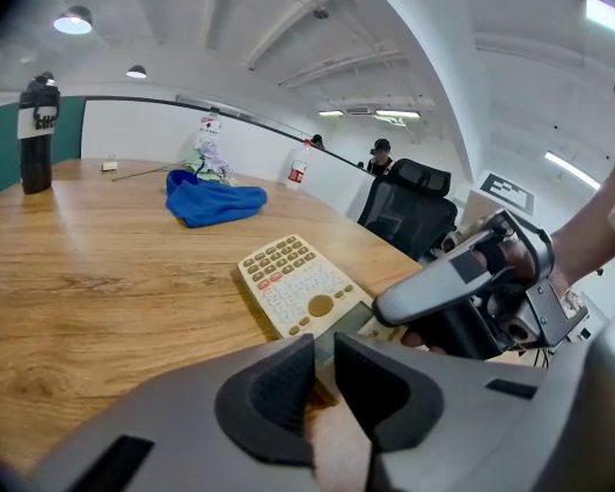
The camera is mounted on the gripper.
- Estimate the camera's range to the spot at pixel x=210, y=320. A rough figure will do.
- 12 cm.
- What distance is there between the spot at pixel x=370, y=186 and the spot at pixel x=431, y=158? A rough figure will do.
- 400 cm.
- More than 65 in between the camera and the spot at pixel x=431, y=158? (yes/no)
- Yes.
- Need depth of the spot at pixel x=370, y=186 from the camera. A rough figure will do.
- 112 cm.
